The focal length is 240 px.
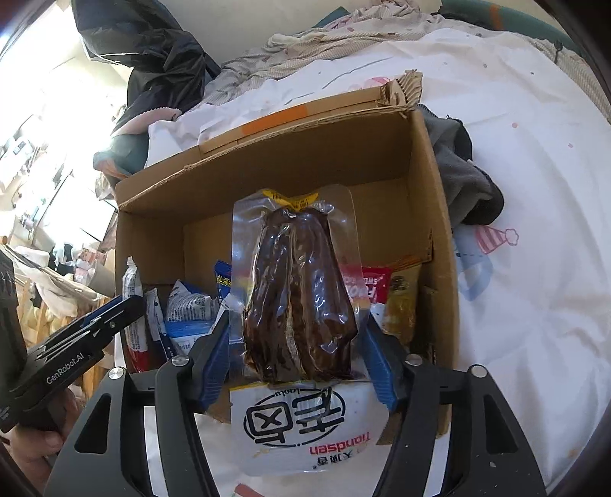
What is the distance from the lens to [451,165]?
0.171 m

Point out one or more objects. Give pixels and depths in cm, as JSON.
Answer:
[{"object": "box", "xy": [267, 161], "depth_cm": 15.7}]

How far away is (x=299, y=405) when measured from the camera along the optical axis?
9.0cm

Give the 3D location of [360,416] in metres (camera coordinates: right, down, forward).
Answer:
(0.028, 0.072, 0.084)

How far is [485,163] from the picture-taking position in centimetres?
19.9

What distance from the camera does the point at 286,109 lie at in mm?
272

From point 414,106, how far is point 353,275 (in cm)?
9.7

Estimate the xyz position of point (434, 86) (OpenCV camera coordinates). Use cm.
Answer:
(24.4, -29.7, 28.3)

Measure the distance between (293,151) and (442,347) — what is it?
0.151m

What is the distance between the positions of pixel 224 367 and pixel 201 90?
0.870m

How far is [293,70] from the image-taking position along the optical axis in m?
0.593

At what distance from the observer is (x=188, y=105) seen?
572 mm

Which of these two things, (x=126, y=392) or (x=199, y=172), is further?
(x=199, y=172)

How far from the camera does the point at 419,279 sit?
155 mm

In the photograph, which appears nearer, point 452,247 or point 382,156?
point 452,247

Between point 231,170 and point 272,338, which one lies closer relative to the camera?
point 272,338

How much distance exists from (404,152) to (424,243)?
6.6 centimetres

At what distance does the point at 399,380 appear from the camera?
66 mm
